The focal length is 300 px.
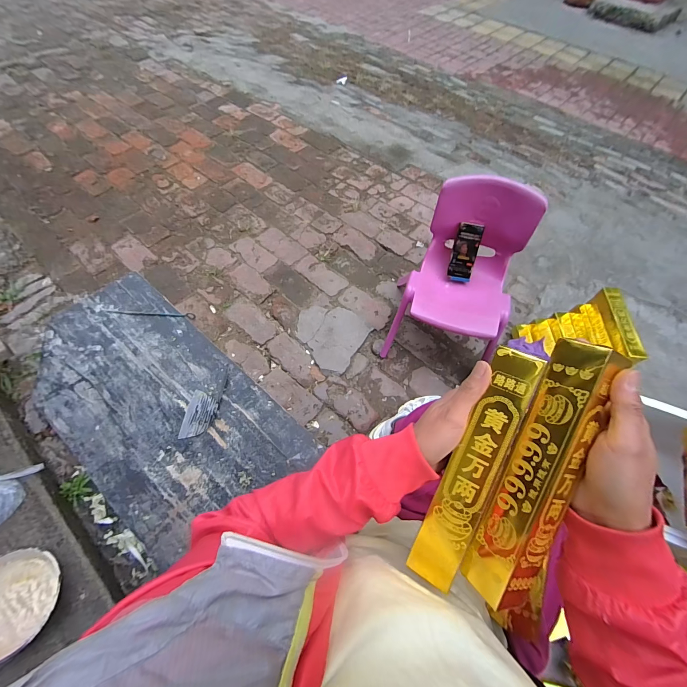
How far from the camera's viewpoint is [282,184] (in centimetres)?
141.2

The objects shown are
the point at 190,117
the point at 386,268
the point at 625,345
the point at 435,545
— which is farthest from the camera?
the point at 190,117

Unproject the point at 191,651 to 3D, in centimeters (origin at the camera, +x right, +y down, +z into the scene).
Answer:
(-7.4, 15.1, 14.9)

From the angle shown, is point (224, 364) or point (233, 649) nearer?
point (233, 649)

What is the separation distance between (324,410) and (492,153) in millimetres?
1618

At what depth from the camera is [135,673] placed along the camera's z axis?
0.441ft

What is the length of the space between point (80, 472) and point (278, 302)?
774mm

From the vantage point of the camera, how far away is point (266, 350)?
1062mm

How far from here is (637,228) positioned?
4.473 ft

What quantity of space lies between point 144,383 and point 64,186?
115.3cm

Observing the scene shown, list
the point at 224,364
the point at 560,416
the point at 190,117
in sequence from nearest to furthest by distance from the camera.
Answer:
the point at 560,416 < the point at 224,364 < the point at 190,117

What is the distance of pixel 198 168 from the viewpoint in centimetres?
145.2

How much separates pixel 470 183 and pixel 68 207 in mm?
1663

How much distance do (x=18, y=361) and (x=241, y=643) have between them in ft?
4.341

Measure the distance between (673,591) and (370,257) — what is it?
114.9 cm

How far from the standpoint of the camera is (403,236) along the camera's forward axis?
1273mm

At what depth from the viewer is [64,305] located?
3.659 ft

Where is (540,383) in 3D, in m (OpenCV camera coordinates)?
(0.178, 0.036, 0.275)

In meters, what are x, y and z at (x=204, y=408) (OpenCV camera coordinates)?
(-0.432, 0.202, 0.944)

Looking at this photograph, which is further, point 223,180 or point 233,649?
point 223,180

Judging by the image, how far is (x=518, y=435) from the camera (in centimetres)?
27.8

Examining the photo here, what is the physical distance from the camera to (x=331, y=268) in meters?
1.216
